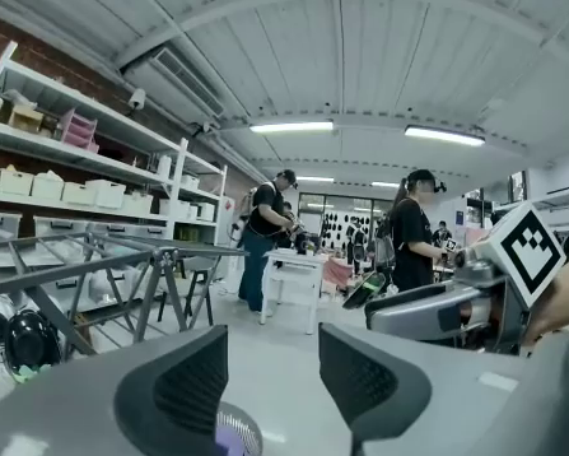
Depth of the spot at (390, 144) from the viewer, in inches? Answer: 126.2
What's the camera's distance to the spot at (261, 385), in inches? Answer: 39.7
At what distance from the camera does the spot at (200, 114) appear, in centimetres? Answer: 238.2
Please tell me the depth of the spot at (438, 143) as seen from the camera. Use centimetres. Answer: 271.2
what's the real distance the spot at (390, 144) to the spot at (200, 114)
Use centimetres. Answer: 327.0
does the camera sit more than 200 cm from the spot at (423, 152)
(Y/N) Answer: Y.
